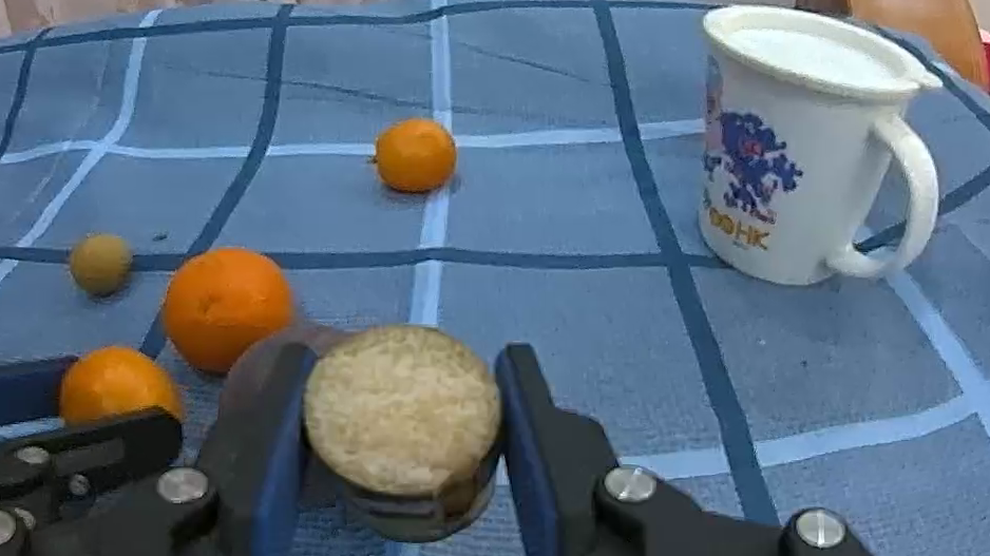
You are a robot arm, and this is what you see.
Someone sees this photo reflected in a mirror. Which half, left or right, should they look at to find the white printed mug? left
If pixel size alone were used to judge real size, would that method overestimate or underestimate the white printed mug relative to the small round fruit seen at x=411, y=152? overestimate
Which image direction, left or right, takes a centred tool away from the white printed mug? left
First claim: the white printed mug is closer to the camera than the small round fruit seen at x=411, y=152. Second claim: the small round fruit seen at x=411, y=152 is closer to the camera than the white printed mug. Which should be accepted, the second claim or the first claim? the first claim
